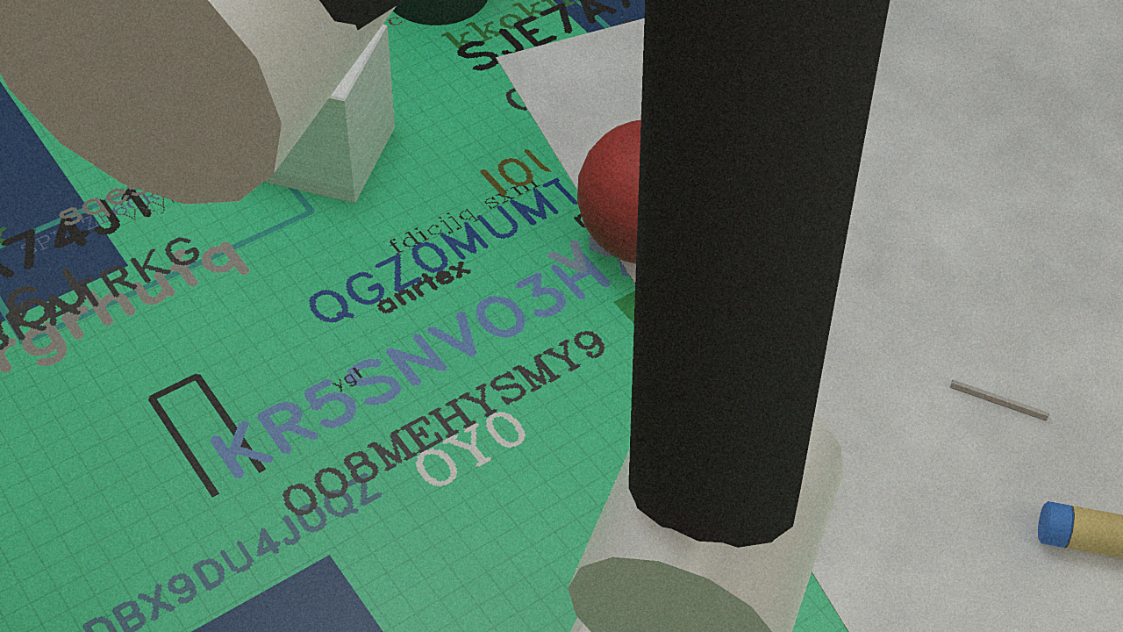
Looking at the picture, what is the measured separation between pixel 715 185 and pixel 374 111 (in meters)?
0.438

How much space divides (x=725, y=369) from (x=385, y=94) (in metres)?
0.419

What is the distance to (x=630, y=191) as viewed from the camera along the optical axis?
69.4 centimetres

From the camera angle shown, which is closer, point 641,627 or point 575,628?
point 641,627

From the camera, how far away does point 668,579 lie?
45.1cm

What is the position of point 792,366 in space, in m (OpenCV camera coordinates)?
(0.059, 0.013, 0.394)

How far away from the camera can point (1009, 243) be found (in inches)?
29.79

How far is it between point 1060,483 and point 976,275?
0.396 ft

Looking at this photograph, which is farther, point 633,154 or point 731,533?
point 633,154

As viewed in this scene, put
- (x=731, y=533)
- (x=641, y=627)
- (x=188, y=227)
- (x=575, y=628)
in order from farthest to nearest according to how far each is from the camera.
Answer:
1. (x=188, y=227)
2. (x=575, y=628)
3. (x=641, y=627)
4. (x=731, y=533)

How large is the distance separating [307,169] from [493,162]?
0.095 meters

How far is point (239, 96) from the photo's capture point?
295 mm

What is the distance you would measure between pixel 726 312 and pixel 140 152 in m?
0.142

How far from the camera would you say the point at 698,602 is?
1.490 feet

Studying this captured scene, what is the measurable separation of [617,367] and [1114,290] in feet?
0.807

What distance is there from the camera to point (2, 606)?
2.015 ft

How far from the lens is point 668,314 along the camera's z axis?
0.386 meters

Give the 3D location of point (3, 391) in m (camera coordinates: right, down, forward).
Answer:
(-0.248, 0.034, 0.682)

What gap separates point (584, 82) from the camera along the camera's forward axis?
824 millimetres

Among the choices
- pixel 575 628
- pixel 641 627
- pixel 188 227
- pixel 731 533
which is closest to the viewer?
pixel 731 533

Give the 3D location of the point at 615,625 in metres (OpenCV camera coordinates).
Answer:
(0.017, 0.097, 0.483)

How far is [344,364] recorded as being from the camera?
69.8 centimetres
